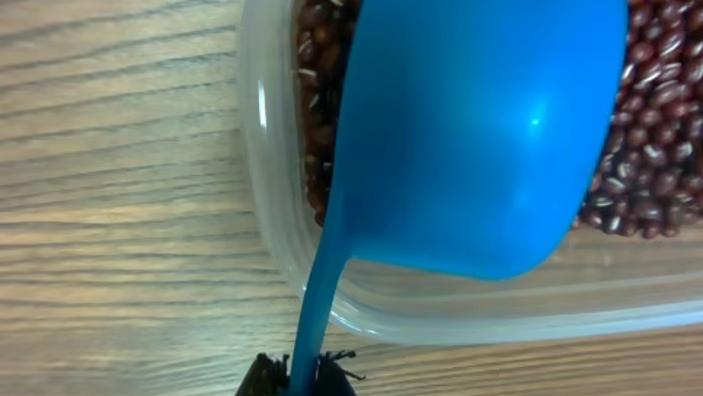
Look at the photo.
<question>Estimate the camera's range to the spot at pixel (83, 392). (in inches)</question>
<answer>7.9 inches.</answer>
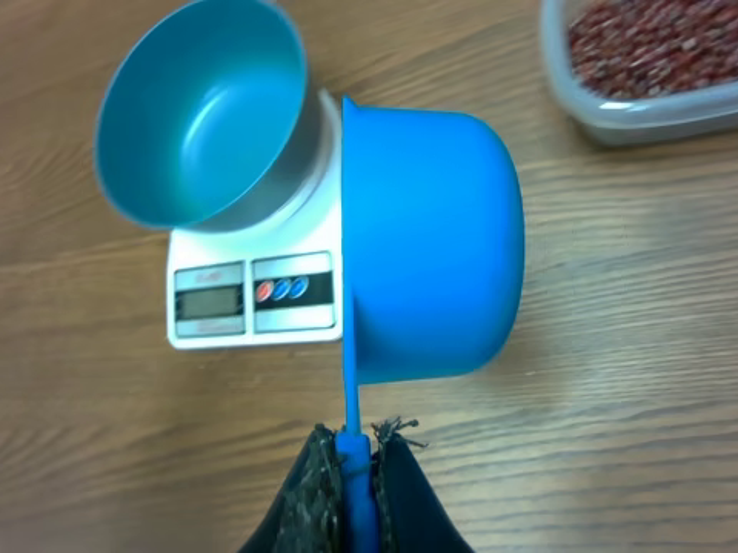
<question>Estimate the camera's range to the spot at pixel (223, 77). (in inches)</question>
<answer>15.3 inches.</answer>
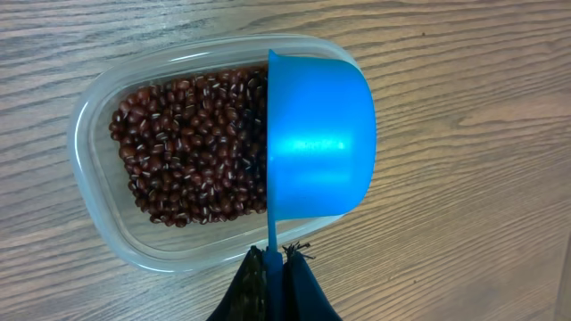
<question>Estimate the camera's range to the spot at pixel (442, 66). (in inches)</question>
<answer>11.1 inches.</answer>
